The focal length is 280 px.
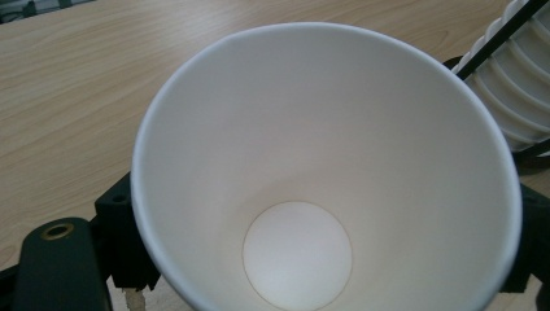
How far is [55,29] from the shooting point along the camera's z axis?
0.753ft

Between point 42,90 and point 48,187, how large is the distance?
0.263 ft

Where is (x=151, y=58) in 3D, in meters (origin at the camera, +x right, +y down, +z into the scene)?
(-0.098, -0.077, 0.222)

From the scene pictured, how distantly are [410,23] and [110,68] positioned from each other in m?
0.271

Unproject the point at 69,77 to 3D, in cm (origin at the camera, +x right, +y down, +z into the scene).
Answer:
(-15.2, -5.8, 20.7)

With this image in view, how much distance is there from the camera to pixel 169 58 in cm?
22.3

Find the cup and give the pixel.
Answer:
[328,169]

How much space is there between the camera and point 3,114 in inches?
7.36

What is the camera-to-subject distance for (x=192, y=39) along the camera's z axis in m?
0.236

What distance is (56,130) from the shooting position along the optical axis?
0.185 meters

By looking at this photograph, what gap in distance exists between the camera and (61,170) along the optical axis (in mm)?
171

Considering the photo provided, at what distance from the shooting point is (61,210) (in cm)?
16.0

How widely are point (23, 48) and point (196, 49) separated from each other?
0.429 feet

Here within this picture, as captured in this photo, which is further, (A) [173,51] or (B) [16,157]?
(A) [173,51]

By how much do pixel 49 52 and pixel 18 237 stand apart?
0.477ft

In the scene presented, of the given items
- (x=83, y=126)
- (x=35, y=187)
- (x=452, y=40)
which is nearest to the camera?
(x=35, y=187)

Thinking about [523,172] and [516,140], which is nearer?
[516,140]

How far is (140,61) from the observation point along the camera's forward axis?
0.721ft
